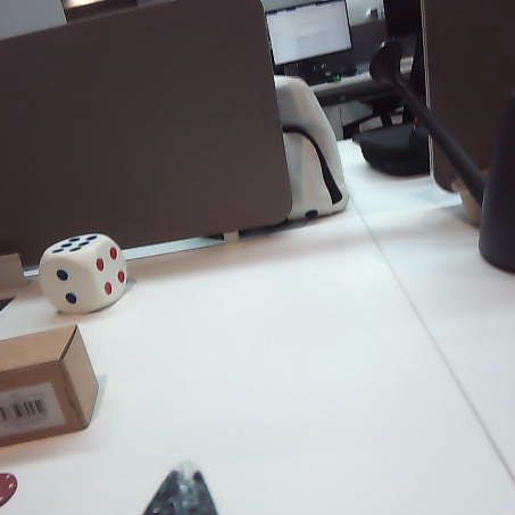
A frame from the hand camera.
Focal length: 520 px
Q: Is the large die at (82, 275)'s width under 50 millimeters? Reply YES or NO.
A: NO
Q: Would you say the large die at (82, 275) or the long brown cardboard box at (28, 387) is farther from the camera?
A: The more distant is the large die.
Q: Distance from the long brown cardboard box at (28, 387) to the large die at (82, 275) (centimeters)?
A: Approximately 24 centimeters.
